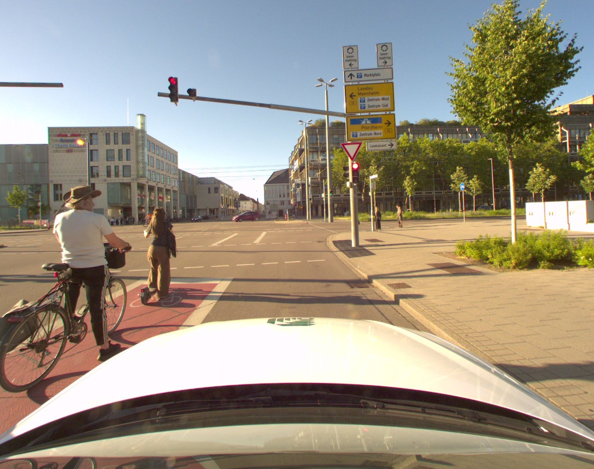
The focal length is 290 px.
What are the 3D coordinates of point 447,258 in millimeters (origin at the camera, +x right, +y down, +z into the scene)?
(4001, 609, 7883)

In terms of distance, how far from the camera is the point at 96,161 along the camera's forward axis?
58.5 m

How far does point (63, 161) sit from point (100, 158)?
7388 millimetres

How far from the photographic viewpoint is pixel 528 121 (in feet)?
23.2

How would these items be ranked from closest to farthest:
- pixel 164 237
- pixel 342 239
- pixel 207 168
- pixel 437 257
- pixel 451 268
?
pixel 164 237 → pixel 451 268 → pixel 437 257 → pixel 342 239 → pixel 207 168

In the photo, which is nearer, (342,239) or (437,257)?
(437,257)

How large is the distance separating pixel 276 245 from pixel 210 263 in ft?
14.4

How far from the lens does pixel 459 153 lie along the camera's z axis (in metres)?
59.5

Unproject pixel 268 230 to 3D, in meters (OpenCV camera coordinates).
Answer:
(-2.15, -0.32, 21.41)

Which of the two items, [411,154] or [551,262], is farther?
[411,154]

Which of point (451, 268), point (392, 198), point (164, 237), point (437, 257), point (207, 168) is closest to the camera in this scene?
point (164, 237)

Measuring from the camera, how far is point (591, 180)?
46.4 metres

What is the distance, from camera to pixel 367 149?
36.0ft

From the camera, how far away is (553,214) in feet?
50.0

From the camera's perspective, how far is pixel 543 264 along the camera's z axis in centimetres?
623

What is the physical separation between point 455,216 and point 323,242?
23.9 m

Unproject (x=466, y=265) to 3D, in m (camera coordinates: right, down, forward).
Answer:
(3.96, 0.70, 6.95)

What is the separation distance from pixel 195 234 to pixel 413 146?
55.4 meters

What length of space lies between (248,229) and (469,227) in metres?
15.4

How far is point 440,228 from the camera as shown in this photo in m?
18.7

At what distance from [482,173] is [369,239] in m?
56.9

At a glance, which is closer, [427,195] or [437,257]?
[437,257]

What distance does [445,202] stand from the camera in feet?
260
